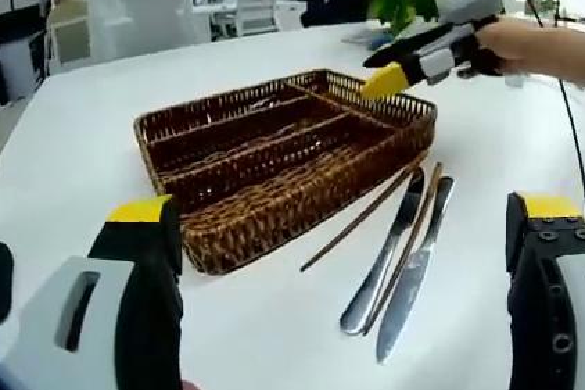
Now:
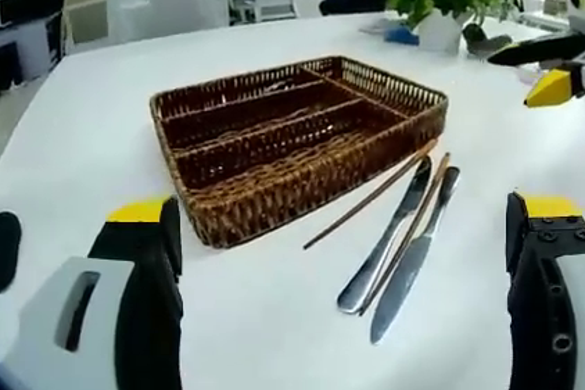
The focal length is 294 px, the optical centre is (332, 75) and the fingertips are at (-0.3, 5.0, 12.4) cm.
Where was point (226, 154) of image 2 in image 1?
[215, 177]
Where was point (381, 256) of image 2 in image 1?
[381, 272]
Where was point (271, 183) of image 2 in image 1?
[262, 207]
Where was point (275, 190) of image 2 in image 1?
[267, 214]
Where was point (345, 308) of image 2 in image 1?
[348, 329]
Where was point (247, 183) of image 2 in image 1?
[238, 205]
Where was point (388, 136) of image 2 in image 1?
[379, 150]
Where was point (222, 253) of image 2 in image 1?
[217, 279]
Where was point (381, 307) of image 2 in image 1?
[384, 325]
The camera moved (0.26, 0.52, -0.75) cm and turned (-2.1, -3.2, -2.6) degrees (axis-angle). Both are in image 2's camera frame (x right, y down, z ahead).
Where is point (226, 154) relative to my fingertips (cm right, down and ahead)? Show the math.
In image 1: (215, 177)
Lens distortion: too large to triangulate
Depth ≈ 27.3 cm
Right of the camera ≈ -10.6 cm
Down from the camera ≈ 8.0 cm
Offset = (right, down, depth) - fingertips = (-10.6, 8.0, 27.3) - (-0.3, 5.0, 12.4) = (-10.3, 3.0, 14.9) cm
Would the fingertips close on that exact spot? no
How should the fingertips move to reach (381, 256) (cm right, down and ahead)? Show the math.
In image 1: (381, 272)
Lens distortion: too large to triangulate
Depth ≈ 20.3 cm
Right of the camera ≈ 4.0 cm
Down from the camera ≈ 14.6 cm
Offset = (right, down, depth) - fingertips = (4.0, 14.6, 20.3) - (-0.3, 5.0, 12.4) = (4.3, 9.6, 7.9) cm
Would the fingertips close on that exact spot? no
